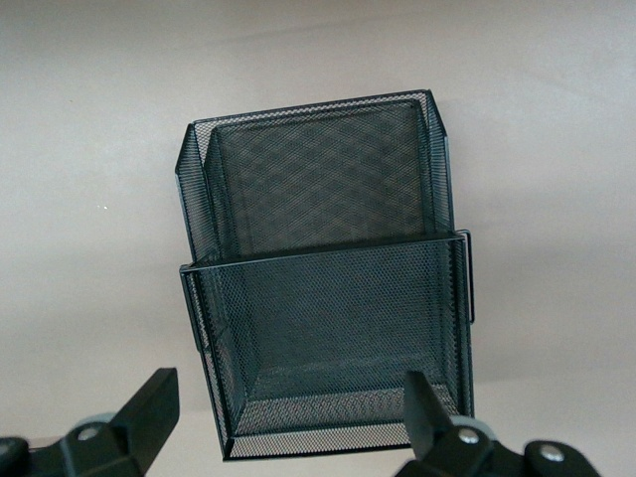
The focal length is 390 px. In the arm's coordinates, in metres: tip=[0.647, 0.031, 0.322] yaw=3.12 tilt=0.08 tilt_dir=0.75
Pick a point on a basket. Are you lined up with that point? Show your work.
Basket: at (328, 298)
Where the gripper would land: (323, 244)
Gap right in the picture ≈ 0.005 m
Gap up in the picture ≈ -0.068 m
Picture right, in the arm's axes = (cos(yaw), sin(yaw)) = (cos(3.12), sin(3.12)) = (-1.000, 0.022)
Picture up, in the arm's axes = (-sin(yaw), cos(yaw)) = (-0.022, -1.000)
Move = gap right × picture right + gap up × picture up = 0.005 × (-1.000, 0.022) + (-0.068) × (-0.022, -1.000) = (-0.004, 0.068) m
Target = tip + move = (0.647, 0.031) + (-0.004, 0.068) = (0.643, 0.099) m
Distance to move = √((-0.004)² + 0.068²) = 0.068 m
Lined up (within 0.02 m)? 0.068 ≥ 0.02, so no
